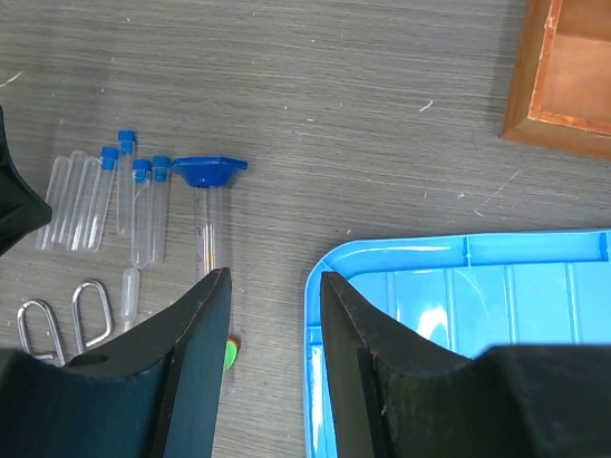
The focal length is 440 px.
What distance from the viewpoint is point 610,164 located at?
0.327 metres

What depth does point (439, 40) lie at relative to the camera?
0.340m

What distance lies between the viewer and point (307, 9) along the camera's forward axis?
34.7cm

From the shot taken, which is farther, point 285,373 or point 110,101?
point 110,101

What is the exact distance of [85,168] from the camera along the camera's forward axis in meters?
0.343

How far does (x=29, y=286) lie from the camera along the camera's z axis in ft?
1.108

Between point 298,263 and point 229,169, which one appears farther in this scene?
point 298,263

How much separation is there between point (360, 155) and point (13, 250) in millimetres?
288

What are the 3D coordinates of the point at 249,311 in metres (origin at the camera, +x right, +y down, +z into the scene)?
(-0.043, 0.062, 0.329)

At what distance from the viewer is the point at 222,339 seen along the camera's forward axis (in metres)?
0.125

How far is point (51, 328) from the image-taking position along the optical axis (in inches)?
13.11

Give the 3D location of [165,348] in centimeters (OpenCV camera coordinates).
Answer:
(-2.6, 2.2, 7.9)

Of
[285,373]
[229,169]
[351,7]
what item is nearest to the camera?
[229,169]

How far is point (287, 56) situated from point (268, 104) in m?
0.041

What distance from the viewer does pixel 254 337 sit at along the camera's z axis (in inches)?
12.89

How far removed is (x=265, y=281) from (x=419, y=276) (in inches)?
4.43

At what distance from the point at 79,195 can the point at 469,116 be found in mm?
310

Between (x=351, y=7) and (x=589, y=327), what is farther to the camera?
(x=351, y=7)

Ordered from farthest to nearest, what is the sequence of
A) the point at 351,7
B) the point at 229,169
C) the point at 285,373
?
the point at 351,7, the point at 285,373, the point at 229,169

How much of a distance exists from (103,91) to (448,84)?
0.902 feet

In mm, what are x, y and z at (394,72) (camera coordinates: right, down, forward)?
(68, -120, 339)

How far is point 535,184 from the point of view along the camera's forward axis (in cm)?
32.8

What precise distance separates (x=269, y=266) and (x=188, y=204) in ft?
0.261
